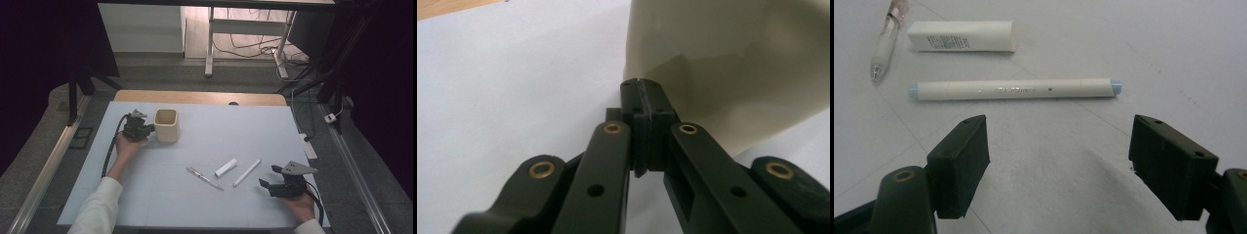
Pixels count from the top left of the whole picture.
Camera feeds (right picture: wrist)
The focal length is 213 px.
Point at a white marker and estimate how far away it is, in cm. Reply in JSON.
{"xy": [1014, 90], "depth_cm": 14.5}
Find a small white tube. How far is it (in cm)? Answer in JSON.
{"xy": [961, 36], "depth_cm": 17.1}
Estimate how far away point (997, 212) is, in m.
0.11
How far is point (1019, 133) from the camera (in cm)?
13.6
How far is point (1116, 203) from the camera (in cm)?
11.0
